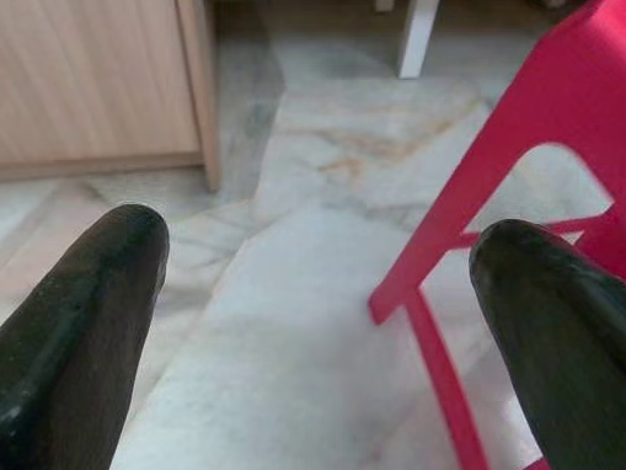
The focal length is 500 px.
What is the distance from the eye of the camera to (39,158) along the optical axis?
2.186 ft

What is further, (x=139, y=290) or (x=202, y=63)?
(x=202, y=63)

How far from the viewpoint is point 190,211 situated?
0.752 meters

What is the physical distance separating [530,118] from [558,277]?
0.297 meters

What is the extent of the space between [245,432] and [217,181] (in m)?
0.370

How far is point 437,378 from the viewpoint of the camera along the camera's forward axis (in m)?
0.513

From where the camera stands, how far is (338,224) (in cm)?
75.7

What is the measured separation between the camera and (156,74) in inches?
23.09

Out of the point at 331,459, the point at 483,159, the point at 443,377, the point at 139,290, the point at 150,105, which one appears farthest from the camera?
the point at 150,105

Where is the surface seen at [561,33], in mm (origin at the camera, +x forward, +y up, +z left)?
(315, 125, -154)

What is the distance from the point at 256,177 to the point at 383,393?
15.03 inches

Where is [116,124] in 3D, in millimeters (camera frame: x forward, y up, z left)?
(639, 144, 258)

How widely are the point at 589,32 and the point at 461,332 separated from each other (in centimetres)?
44.2

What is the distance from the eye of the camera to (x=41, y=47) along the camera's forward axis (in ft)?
1.754

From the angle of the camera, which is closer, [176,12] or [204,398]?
[176,12]

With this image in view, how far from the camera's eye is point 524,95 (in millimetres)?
344

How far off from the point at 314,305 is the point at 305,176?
0.232 m

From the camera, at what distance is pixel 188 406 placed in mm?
586

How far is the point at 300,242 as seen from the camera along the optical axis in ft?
2.403

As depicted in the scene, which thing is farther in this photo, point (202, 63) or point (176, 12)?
point (202, 63)

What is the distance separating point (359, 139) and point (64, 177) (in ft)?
1.607

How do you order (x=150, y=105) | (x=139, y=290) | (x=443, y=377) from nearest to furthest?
(x=139, y=290)
(x=443, y=377)
(x=150, y=105)

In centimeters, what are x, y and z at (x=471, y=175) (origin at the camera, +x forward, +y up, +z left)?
(42.0, 4.9, -13.1)
